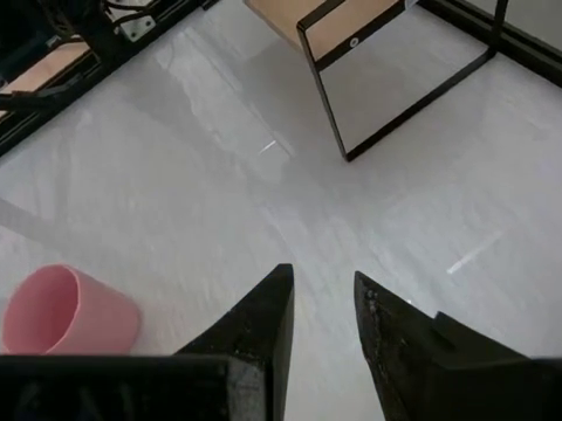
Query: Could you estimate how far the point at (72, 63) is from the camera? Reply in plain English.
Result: Somewhere near 25.8 inches.
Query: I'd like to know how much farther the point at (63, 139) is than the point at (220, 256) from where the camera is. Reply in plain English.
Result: Approximately 7.2 inches.
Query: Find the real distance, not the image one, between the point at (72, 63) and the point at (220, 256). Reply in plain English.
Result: Estimated: 19.2 inches.
